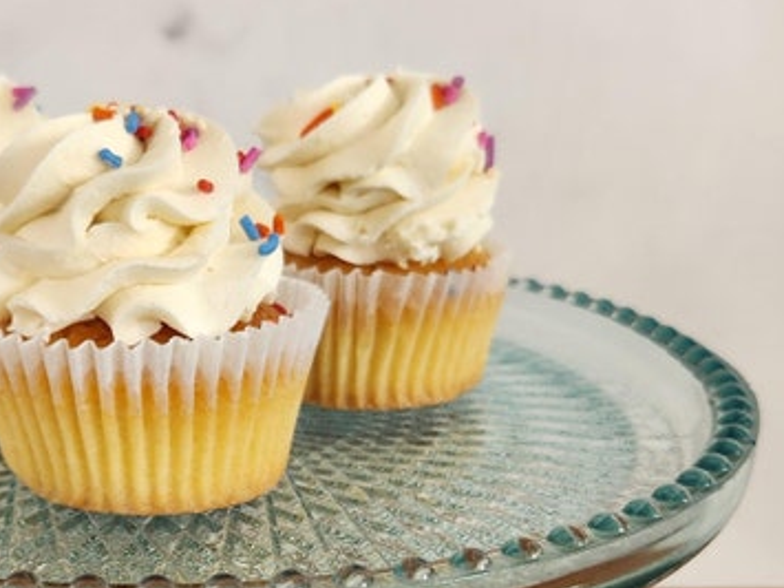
**Question:** The white frosting swirl near (126,228) is how far from the white paper cupcake liner near (149,407) in centimetres? Number only.
**Answer:** 3.5

**Question:** Camera-to-white paper cupcake liner near (149,407) range in centimetres? Number only.
**Answer:** 42.9

**Question:** Is it the spot at pixel (376,396) or the frosted cupcake near (135,319) that's closer to the camera?
**Answer:** frosted cupcake near (135,319)

**Question:** What is the Euclidean distance between the spot at pixel (376,396) and the frosted cupcake near (135,319) in centimetres? Number only.
**Answer:** 9.0

**Question:** Can you tell how far the white frosting swirl near (126,228) is from the camera in centimetres? Number only.
**Answer:** 43.1

